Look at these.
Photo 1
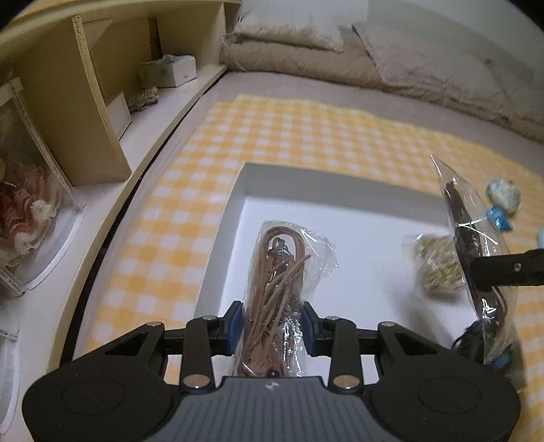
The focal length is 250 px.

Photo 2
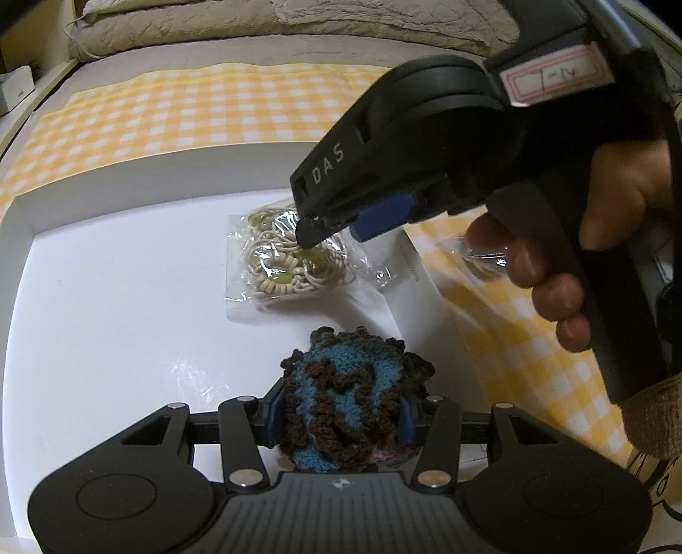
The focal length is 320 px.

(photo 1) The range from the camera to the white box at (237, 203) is 0.282 m.
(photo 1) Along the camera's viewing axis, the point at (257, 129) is 0.438 m out.
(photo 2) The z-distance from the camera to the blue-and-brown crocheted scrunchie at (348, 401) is 0.115 m.
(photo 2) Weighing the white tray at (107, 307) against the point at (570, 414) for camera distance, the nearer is the white tray at (107, 307).
